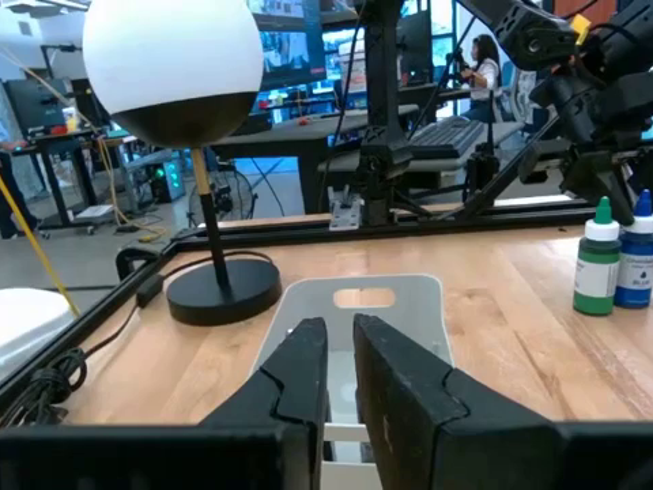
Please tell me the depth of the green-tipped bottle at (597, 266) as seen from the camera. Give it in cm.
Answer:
Approx. 43 cm
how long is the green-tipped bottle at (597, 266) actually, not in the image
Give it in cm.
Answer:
Approx. 12 cm
